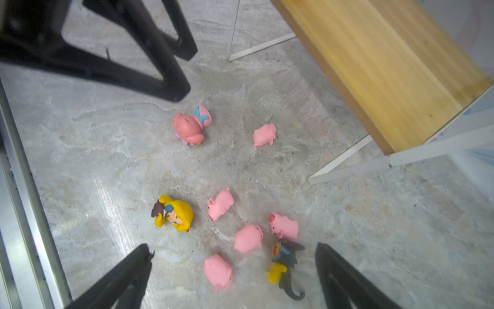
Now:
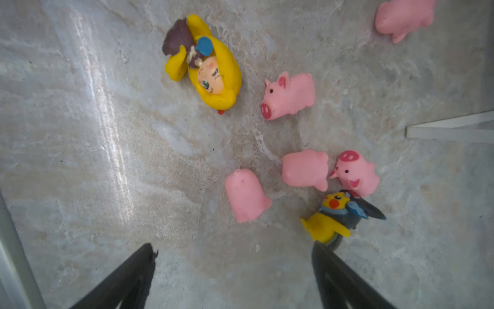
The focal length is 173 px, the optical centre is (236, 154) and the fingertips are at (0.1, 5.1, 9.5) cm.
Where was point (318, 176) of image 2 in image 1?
[253, 240]
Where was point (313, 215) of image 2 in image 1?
[270, 265]
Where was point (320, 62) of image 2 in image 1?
[235, 174]
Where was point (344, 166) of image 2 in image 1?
[271, 225]
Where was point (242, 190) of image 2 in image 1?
[211, 270]
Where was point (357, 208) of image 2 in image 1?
[283, 249]
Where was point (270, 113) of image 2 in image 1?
[212, 219]
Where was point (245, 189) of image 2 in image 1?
[213, 268]
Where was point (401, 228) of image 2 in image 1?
[351, 245]
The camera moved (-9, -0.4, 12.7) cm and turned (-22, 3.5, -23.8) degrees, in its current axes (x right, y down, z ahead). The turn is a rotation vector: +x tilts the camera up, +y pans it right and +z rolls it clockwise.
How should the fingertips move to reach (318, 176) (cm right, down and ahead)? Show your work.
Same point in image 1: (253, 240)
Lens distortion: small
Without the rotation = (253, 240) rotated by (22, -3.5, 23.8) degrees = (222, 167)
Shift in x = 222 - 318 = -96 px
Pixels from centre = 222 - 236 = -14 px
Depth = (focal length · move right - pixels from centre · move ahead) / shift = (173 · (-9) - (-14) · 12.7) / (-96) = (-1557 - (-177.8)) / (-96) = -1379.2 / (-96) = 14.4 cm
Right of the camera ≈ 6.9 cm
Down from the camera ≈ 1.7 cm
From the fingertips = (right, down, depth) - fingertips = (6.9, 1.7, 14.4) - (0.1, 5.1, 9.5) = (6.8, -3.4, 4.9) cm
Between the fingers? no
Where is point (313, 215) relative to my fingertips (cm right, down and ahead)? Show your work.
Same point in image 1: (270, 265)
Lens distortion: small
Without the rotation = (270, 265) rotated by (22, -3.5, 23.8) degrees = (227, 189)
Shift in x = 227 - 313 = -86 px
Pixels from centre = 227 - 236 = -9 px
Depth = (focal length · move right - pixels from centre · move ahead) / shift = (173 · (-9) - (-9) · 12.7) / (-86) = (-1557 - (-114.3)) / (-86) = -1442.7 / (-86) = 16.8 cm
Right of the camera ≈ 7.5 cm
Down from the camera ≈ 5.5 cm
From the fingertips = (right, down, depth) - fingertips = (7.5, 5.5, 16.8) - (0.1, 5.1, 9.5) = (7.4, 0.4, 7.3) cm
Between the fingers? no
